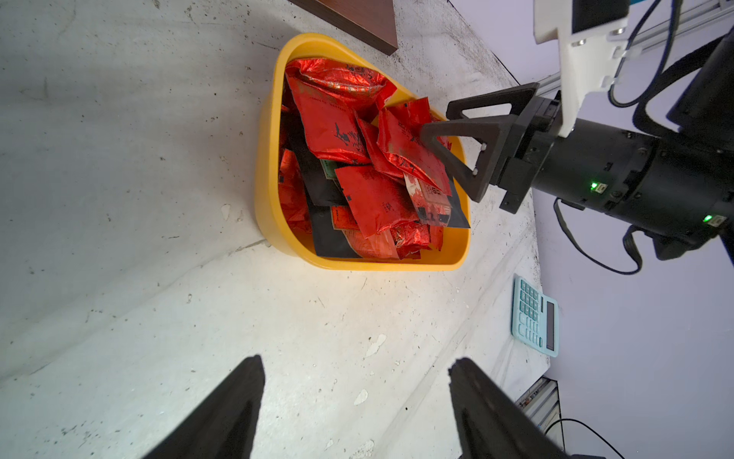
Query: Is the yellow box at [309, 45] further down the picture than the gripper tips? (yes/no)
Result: No.
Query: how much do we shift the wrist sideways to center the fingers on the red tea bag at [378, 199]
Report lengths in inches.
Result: For the red tea bag at [378, 199]: 0.6 in to the right.
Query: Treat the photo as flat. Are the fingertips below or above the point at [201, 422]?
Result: The fingertips appear above the point at [201, 422] in the photo.
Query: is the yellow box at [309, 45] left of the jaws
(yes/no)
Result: Yes.
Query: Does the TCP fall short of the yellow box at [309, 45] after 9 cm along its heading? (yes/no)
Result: Yes.
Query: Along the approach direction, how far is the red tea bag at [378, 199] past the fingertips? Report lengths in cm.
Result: Estimated 13.0 cm.
